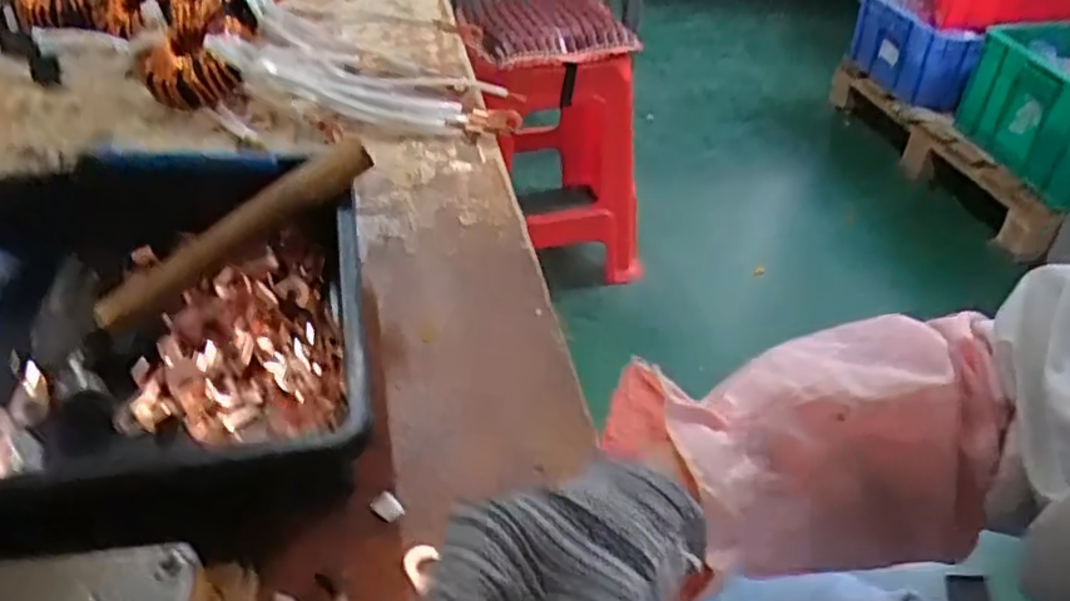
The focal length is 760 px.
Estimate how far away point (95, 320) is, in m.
0.429
